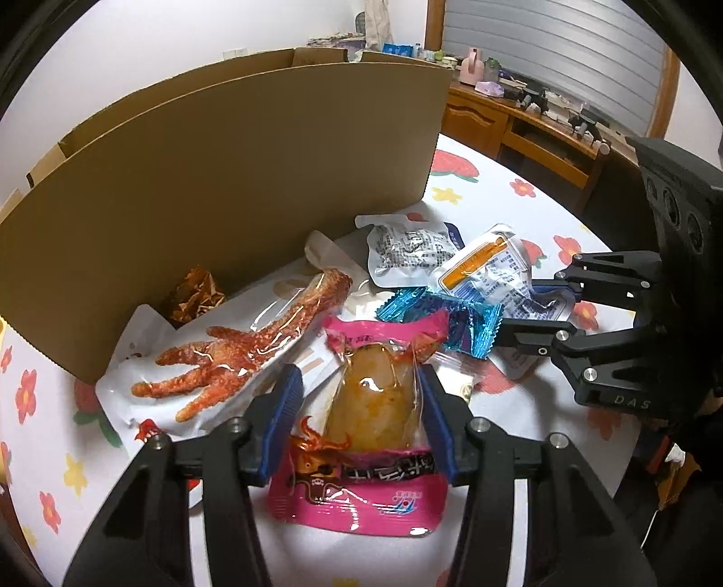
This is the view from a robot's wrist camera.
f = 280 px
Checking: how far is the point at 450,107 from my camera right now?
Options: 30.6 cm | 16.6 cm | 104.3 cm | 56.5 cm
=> 104.3 cm
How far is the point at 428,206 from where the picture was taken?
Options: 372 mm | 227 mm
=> 227 mm
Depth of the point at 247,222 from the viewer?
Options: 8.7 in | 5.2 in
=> 5.2 in
